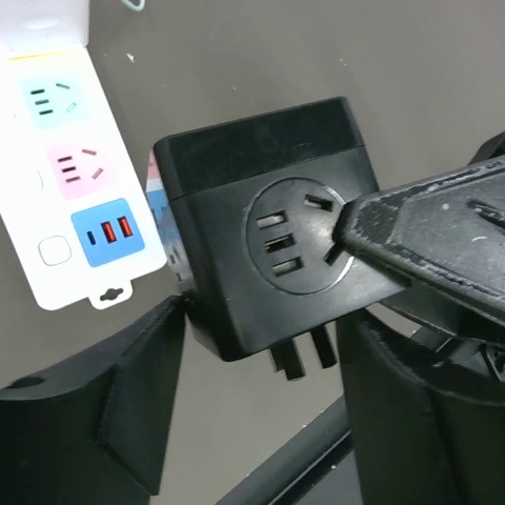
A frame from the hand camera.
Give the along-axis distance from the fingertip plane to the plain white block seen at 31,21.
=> 14 centimetres.
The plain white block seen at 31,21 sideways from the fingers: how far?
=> 12 centimetres to the left.
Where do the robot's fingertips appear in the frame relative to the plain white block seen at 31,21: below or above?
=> Below.
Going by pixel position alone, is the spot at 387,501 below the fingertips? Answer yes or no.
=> Yes.
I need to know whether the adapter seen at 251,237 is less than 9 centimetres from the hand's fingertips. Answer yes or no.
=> Yes.
